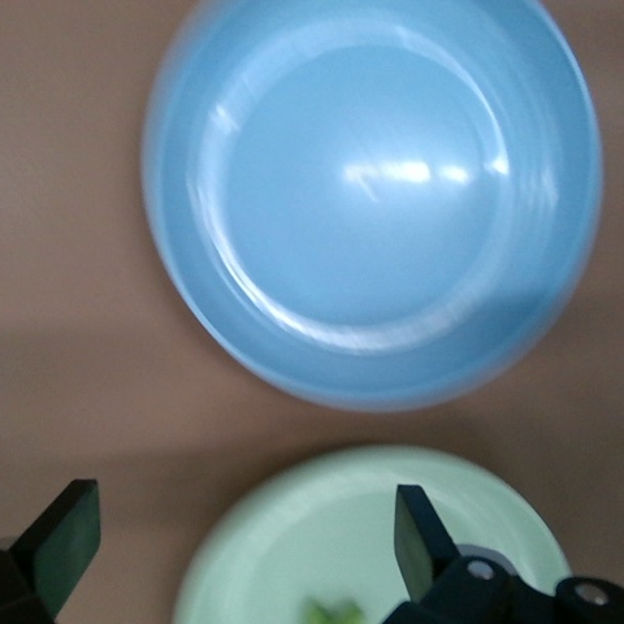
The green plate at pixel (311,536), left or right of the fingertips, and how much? Right 26 millimetres
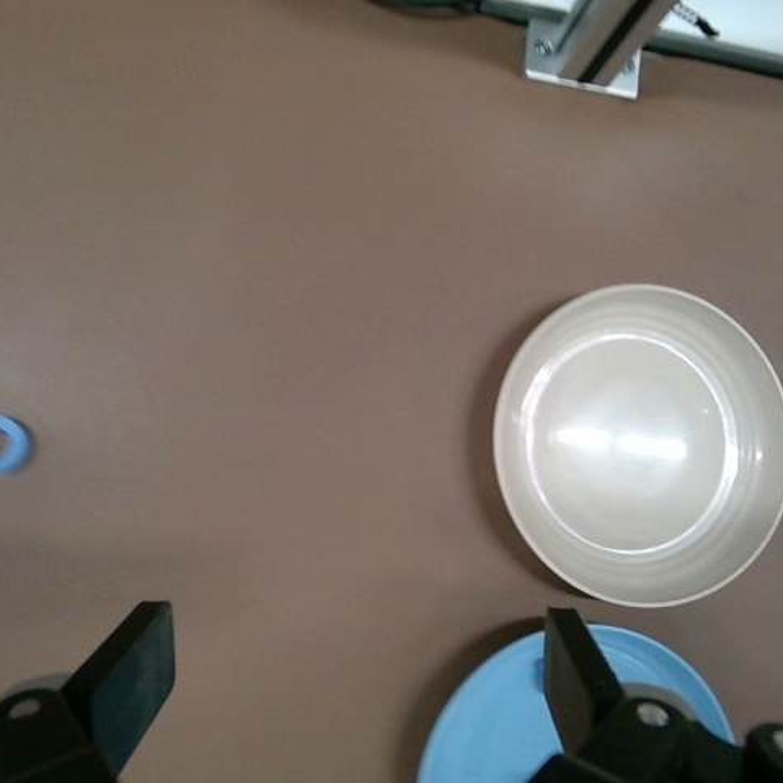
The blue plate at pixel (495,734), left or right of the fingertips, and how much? Right 66 millimetres
